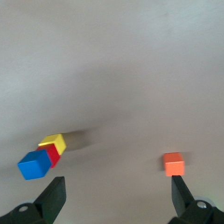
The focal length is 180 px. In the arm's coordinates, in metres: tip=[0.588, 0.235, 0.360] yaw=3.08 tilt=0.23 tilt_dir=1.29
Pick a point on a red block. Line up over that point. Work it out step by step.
Red block: at (52, 154)
Going straight down, the gripper lands at: (131, 90)
Error right in the picture ≈ -0.212 m
Error up in the picture ≈ -0.156 m
Picture right, in the arm's axes = (cos(yaw), sin(yaw)) = (cos(3.08), sin(3.08)) = (-0.998, 0.062)
Picture up, in the arm's axes = (-sin(yaw), cos(yaw)) = (-0.062, -0.998)
Move = error right × picture right + error up × picture up = -0.212 × (-0.998, 0.062) + (-0.156) × (-0.062, -0.998) = (0.221, 0.143) m
New position = tip + move = (0.588, 0.235) + (0.221, 0.143) = (0.809, 0.378) m
Distance to move = √(0.221² + 0.143²) = 0.263 m
Lined up before moving (within 0.02 m)? 0.263 ≥ 0.02, so no
